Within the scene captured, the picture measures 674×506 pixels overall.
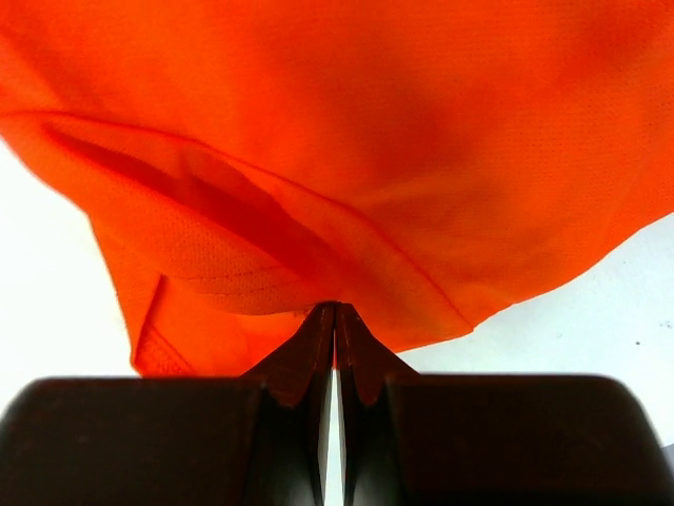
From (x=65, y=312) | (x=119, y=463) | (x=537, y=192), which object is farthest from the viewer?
(x=65, y=312)

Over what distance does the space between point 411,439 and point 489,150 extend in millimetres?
114

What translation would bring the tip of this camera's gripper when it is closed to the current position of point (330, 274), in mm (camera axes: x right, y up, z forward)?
(-1, 12, 10)

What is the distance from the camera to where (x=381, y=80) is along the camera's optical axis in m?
0.12

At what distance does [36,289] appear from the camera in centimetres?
15.7

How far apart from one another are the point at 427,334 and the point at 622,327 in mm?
119

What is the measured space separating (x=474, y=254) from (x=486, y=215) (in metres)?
0.02

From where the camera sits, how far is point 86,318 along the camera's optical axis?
0.557 feet

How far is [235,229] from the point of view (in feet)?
0.46

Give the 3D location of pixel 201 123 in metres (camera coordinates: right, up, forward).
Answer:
(-0.040, 0.038, 0.124)

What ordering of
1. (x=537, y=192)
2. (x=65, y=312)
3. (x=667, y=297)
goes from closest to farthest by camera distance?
(x=537, y=192), (x=65, y=312), (x=667, y=297)

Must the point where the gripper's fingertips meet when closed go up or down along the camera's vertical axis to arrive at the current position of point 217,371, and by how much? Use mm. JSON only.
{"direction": "down", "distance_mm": 34}

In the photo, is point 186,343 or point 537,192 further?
point 186,343

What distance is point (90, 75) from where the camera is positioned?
11.3cm

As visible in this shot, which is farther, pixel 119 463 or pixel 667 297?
pixel 667 297

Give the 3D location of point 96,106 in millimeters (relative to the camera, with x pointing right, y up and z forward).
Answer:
(-68, 41, 118)

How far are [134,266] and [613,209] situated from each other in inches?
6.76

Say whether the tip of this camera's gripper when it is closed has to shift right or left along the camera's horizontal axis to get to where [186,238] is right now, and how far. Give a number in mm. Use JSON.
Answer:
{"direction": "left", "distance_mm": 48}

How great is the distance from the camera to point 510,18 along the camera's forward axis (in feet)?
0.36

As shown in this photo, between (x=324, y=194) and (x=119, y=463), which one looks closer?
(x=119, y=463)

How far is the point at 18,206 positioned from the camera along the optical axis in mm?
134

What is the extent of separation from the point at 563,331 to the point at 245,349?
0.16m

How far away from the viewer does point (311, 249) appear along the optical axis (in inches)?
6.00

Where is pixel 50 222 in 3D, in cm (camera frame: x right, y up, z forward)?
(-9.6, 1.0, 13.9)

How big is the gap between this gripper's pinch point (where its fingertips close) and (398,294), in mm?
29

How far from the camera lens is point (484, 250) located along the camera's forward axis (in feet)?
0.49
